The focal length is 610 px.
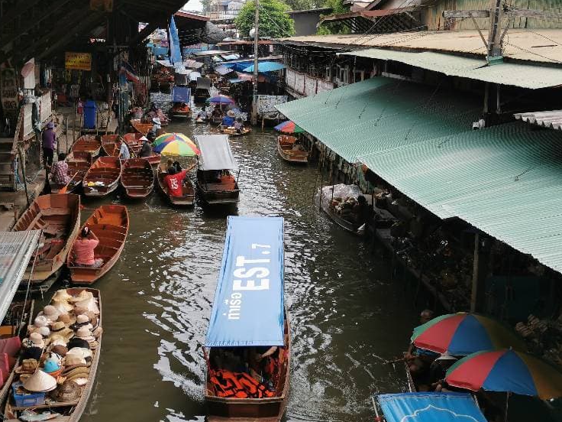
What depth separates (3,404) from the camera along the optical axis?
9172 mm

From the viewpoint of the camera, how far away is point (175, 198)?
21.4m

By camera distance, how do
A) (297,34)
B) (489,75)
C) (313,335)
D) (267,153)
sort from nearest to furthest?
(489,75), (313,335), (267,153), (297,34)

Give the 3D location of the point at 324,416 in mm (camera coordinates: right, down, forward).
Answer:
(743, 3466, 10430)

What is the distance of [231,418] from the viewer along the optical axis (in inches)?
368

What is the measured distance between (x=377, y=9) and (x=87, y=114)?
15275 mm

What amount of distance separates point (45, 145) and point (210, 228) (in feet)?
22.4

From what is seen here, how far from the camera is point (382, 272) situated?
16.3m

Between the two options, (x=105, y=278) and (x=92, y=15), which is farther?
(x=92, y=15)

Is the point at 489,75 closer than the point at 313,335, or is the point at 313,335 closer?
the point at 489,75

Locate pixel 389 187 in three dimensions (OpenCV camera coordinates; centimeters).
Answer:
(293, -63, 1644)

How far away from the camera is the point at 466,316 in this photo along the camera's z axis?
30.5ft

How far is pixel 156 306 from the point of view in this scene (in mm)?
14362

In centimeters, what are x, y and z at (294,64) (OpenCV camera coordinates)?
(86, -941, 3921)

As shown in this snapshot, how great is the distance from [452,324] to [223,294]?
13.3 feet

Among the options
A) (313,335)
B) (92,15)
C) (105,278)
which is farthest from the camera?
(92,15)

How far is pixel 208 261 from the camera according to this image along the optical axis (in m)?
17.3

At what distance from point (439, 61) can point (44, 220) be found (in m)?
10.7

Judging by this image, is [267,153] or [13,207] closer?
[13,207]

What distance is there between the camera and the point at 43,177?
2098 centimetres

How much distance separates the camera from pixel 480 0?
2079 centimetres

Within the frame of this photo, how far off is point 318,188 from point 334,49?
5.62 m

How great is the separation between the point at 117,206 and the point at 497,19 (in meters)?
11.4
